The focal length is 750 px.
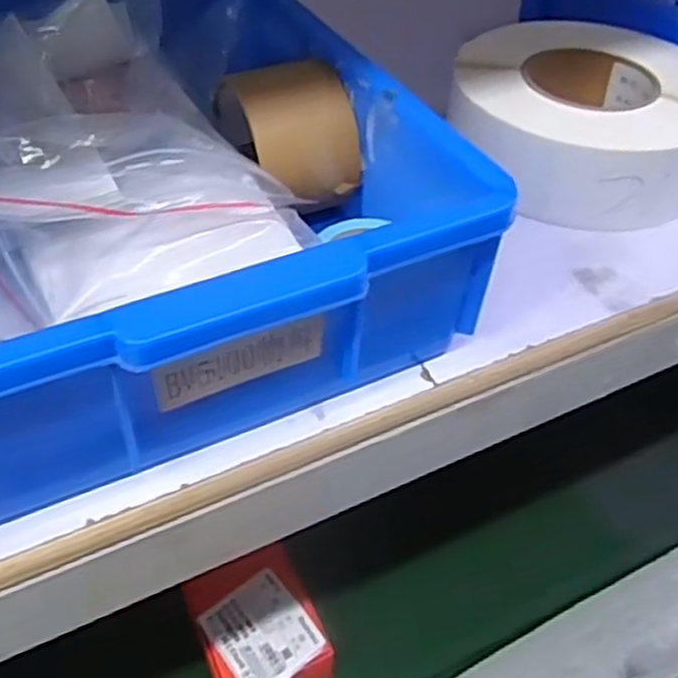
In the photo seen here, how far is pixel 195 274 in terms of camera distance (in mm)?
296

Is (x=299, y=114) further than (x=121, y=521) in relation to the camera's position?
Yes

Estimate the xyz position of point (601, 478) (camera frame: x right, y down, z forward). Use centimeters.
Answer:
(27.5, 14.2, 82.8)

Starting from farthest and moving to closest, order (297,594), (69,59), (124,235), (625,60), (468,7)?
(468,7)
(297,594)
(625,60)
(69,59)
(124,235)

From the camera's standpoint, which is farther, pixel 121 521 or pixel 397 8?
pixel 397 8

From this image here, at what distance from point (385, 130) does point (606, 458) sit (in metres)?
0.59

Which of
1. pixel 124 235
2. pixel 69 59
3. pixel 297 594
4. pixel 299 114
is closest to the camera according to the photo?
pixel 124 235

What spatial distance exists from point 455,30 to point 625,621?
63.8cm

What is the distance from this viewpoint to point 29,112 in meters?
0.36

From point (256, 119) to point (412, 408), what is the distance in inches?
6.12

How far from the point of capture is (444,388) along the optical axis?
35.0 centimetres

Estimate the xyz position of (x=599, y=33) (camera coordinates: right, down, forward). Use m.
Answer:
(0.171, -0.201, 0.478)

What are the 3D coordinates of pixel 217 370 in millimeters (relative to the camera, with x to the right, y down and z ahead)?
(-47, 11, 291)

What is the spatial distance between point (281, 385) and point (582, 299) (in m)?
0.17

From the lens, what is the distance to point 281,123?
0.36 meters

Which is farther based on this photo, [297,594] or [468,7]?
[468,7]

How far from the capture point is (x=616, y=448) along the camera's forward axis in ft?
2.70

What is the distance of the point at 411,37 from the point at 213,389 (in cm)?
69.2

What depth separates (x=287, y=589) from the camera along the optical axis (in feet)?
2.20

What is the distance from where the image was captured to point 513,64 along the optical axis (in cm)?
45.0

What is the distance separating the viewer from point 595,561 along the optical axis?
2.721 feet

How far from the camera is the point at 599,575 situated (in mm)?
828

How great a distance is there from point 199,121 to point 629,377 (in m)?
0.28
